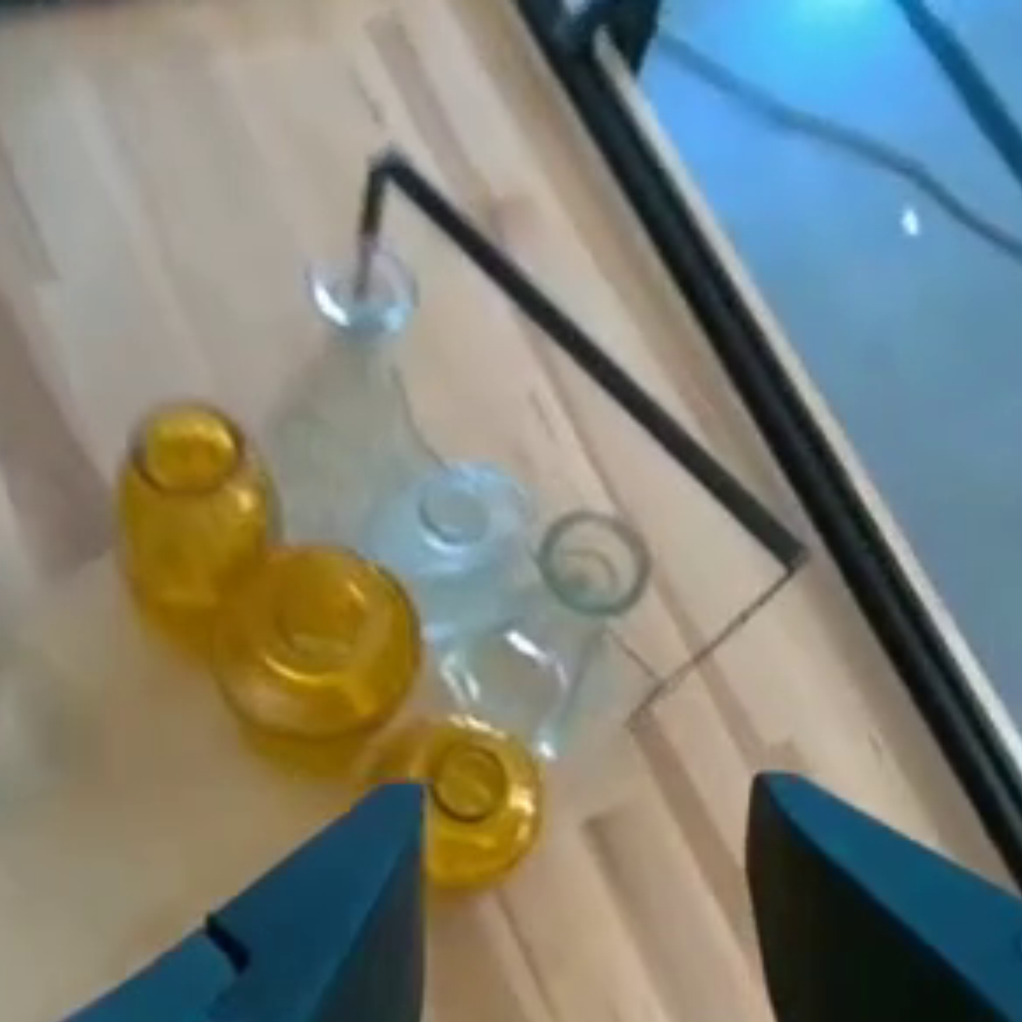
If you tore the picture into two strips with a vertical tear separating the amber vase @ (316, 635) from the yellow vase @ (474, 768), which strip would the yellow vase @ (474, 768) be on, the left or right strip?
Right.

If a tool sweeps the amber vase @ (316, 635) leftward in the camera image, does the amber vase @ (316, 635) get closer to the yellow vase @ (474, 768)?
No.

